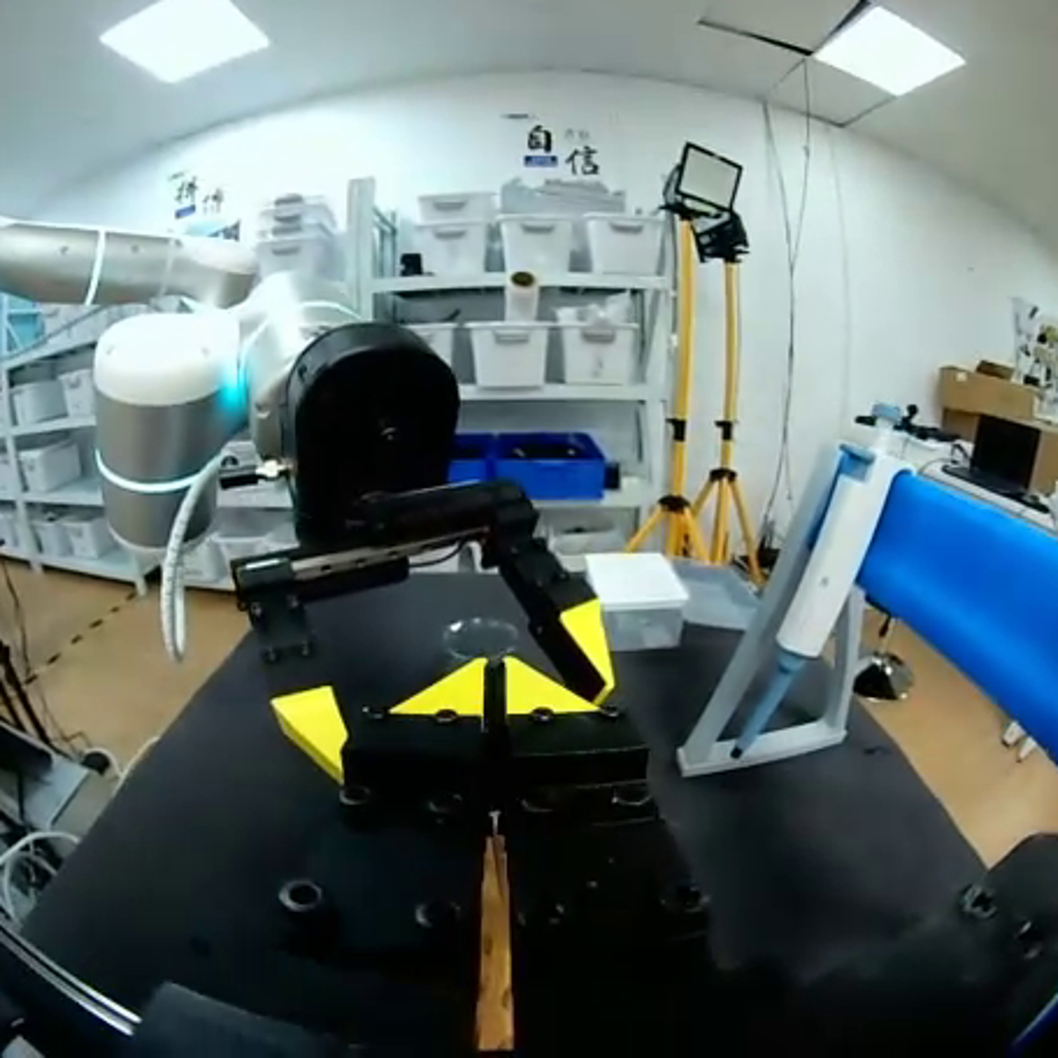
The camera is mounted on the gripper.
<question>What's the actual width across the white box @ column 505, row 347? Use a full sentence.</question>
<answer>The physical width of the white box @ column 505, row 347 comes out to 0.8 ft.</answer>
<question>Give the depth of the white box @ column 505, row 347 relative to the camera. Use a full sentence.</question>
<answer>Seen from the camera, the white box @ column 505, row 347 lies at a depth of 5.4 ft.</answer>
